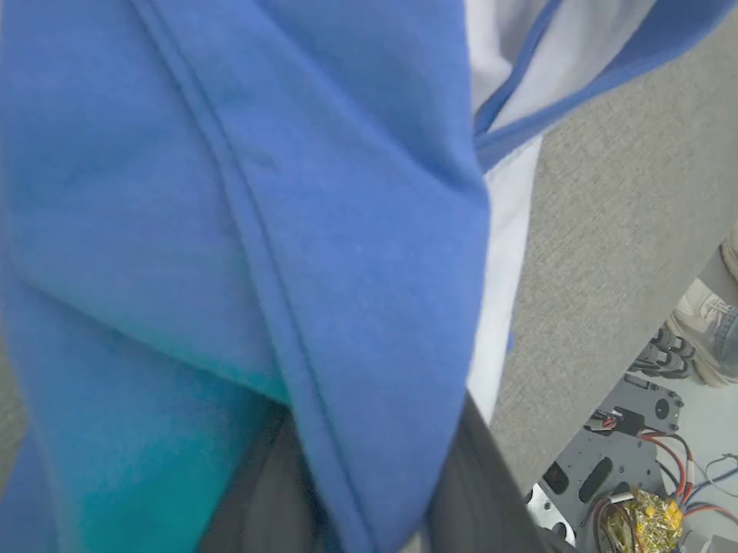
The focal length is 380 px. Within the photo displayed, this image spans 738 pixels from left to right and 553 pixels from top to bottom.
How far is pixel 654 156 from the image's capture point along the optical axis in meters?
0.180

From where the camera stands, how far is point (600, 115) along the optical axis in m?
0.169

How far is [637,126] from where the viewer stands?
0.176 metres

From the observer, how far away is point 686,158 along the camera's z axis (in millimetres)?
189

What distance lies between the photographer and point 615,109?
17.2cm

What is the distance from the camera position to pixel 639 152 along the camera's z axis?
0.176m

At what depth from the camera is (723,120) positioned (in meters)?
0.201

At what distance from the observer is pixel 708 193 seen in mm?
199
